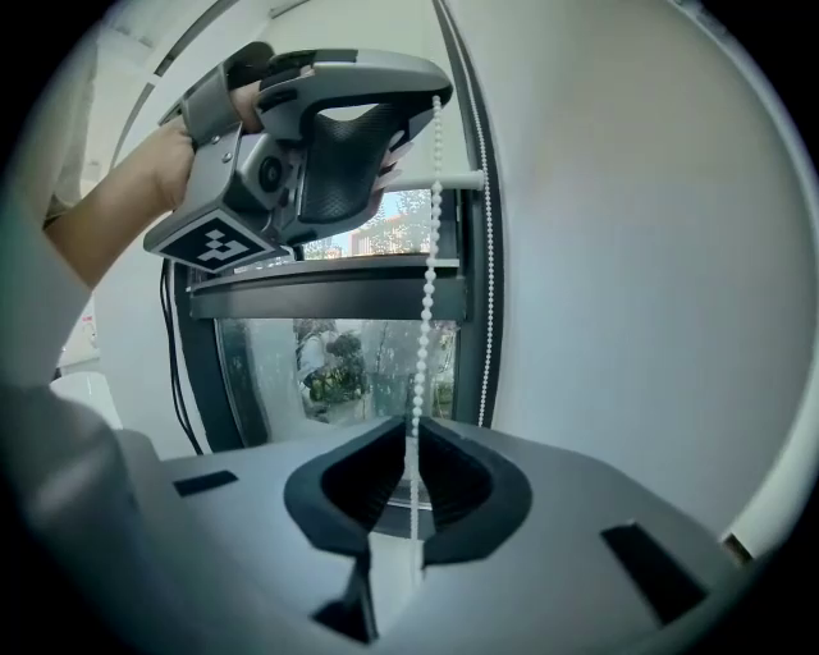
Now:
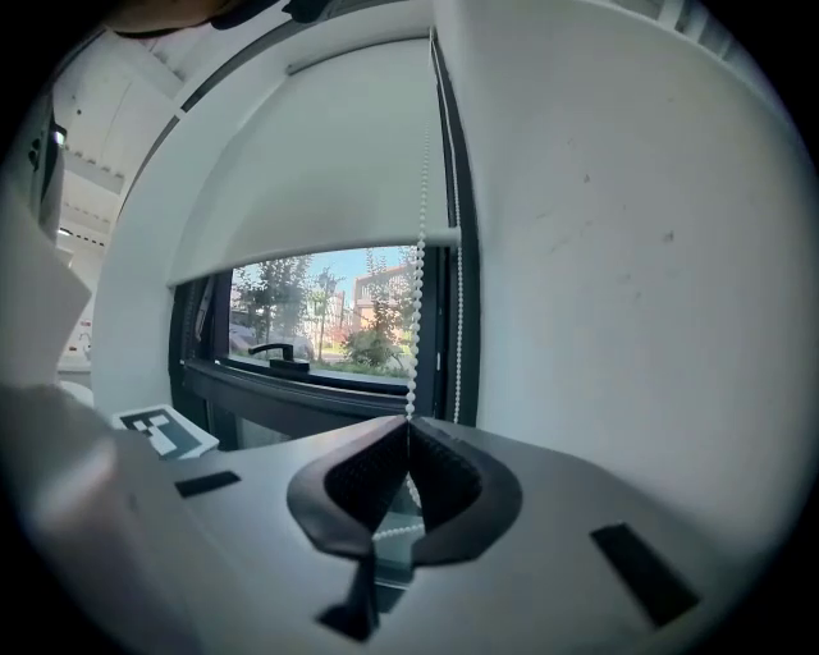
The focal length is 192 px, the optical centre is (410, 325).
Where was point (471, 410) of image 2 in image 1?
[496, 234]
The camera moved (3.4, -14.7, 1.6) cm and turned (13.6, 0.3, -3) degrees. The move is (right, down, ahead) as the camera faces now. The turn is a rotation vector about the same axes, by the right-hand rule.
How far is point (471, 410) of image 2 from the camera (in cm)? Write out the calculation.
Match in image 1: (496, 234)
Lens distortion: too large to triangulate
Depth ≈ 20.4 cm
